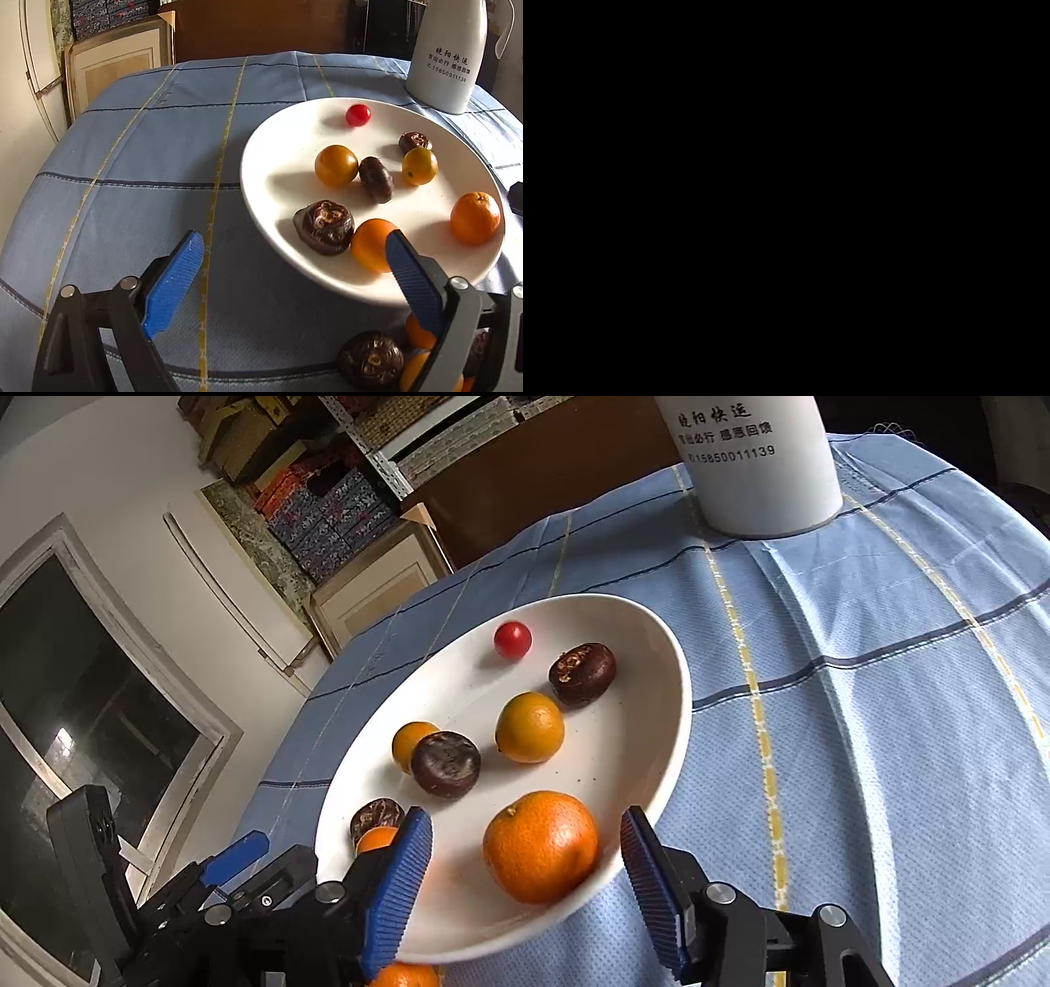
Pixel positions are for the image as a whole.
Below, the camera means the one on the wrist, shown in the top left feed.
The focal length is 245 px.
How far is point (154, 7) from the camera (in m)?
0.842
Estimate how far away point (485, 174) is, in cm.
20.7
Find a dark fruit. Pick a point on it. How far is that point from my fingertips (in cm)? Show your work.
Where the fingertips would meet: at (293, 231), depth ≈ 13.1 cm
Dark fruit: at (324, 227), depth ≈ 16.0 cm
Ahead = object depth - fingertip depth = 16.0 - 13.1 = 2.9 cm
Right of the fingertips ≈ 2.0 cm
Down from the fingertips ≈ 0.5 cm
Straight-line distance = √(ahead² + right² + down²) = √(2.9² + 2.0² + 0.5²) = 3.6 cm
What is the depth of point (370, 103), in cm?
30.2
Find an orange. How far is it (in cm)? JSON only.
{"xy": [371, 250], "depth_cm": 14.1}
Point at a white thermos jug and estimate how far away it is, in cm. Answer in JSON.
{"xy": [450, 36], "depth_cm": 30.8}
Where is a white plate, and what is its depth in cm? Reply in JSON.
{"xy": [281, 128], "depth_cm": 25.2}
